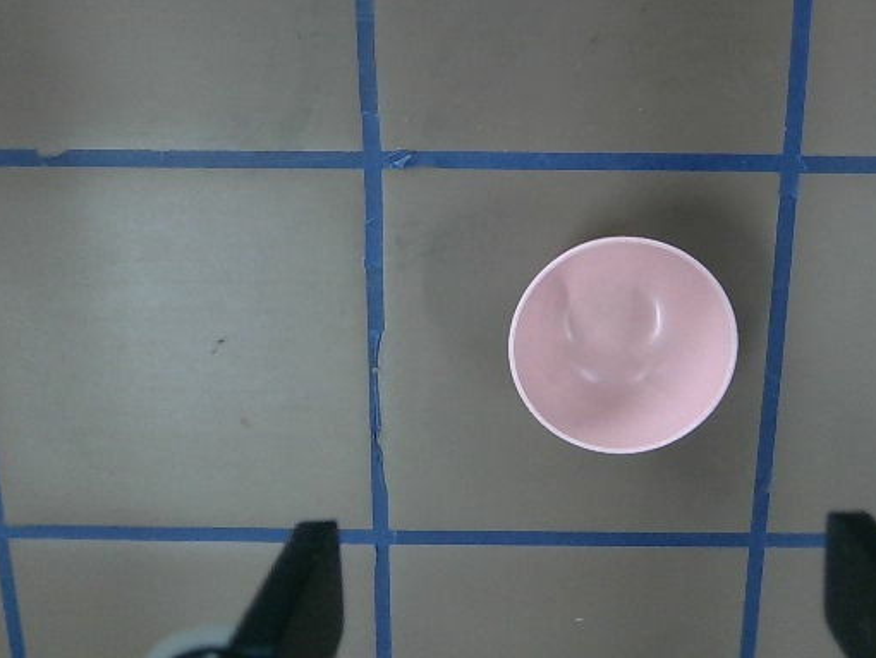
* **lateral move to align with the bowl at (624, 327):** right 0.047 meters
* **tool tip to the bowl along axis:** 0.305 meters
